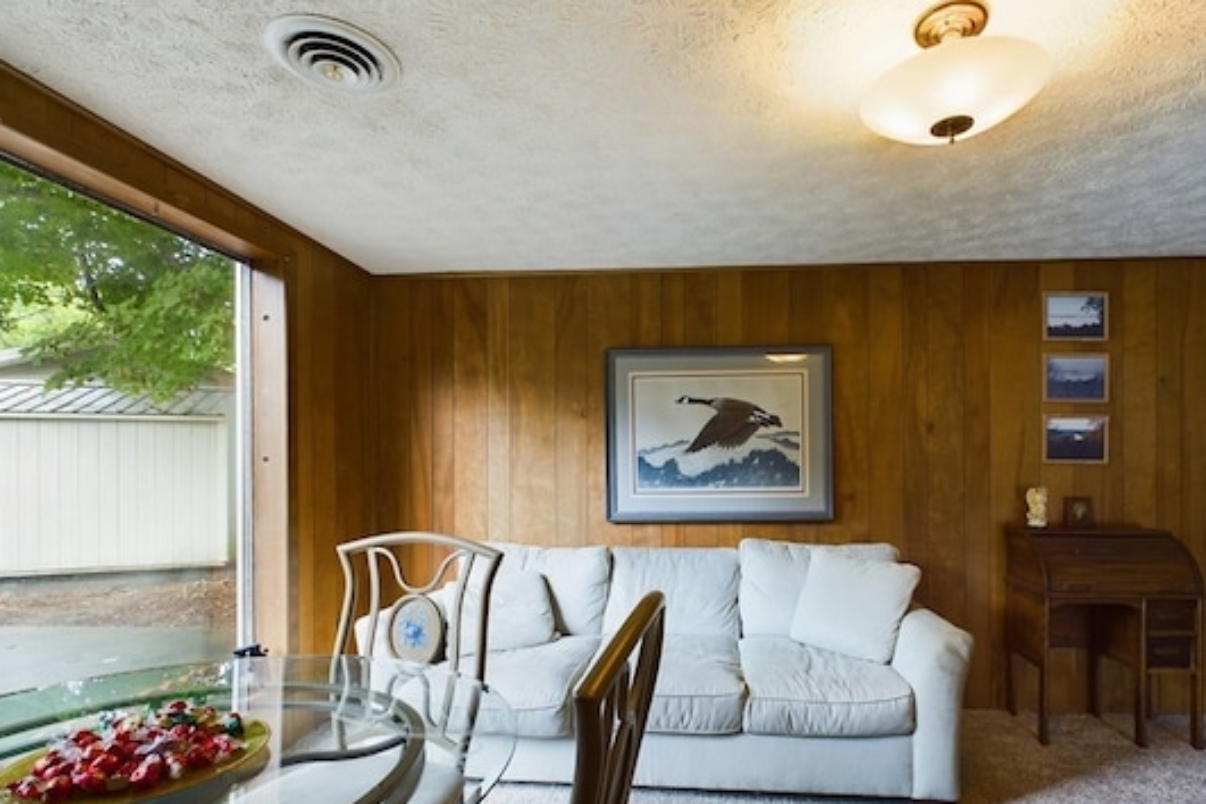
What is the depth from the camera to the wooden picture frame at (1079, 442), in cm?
286.7
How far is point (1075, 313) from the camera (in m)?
2.879
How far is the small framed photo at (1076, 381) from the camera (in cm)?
287.5
